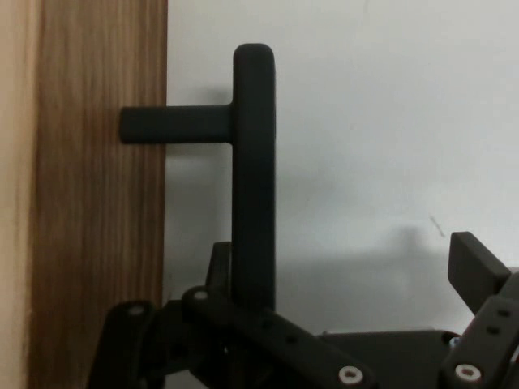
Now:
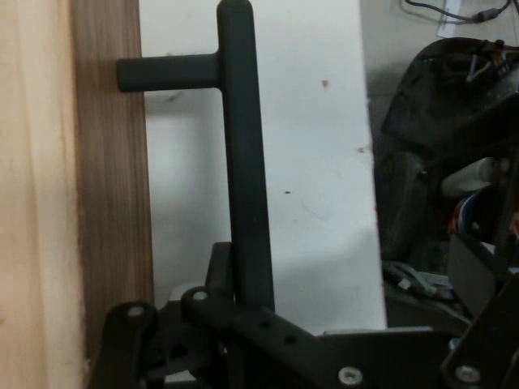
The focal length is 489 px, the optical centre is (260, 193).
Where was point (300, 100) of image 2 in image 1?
out of view
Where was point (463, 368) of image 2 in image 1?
on the gripper
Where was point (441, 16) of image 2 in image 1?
out of view
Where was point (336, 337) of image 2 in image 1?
on the gripper
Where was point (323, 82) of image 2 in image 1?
out of view
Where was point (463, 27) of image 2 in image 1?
out of view
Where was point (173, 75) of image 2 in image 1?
moved
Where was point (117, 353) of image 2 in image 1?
on the gripper
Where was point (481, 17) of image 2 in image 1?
out of view
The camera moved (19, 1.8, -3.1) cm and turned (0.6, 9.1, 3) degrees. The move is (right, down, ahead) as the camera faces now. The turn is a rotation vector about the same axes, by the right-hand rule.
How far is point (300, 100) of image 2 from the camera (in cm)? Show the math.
In image 1: out of view, so can't triangulate
Depth ≈ 25.9 cm
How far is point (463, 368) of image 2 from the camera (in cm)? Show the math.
In image 1: it moves with the camera, so can't triangulate
Depth ≈ 9.4 cm
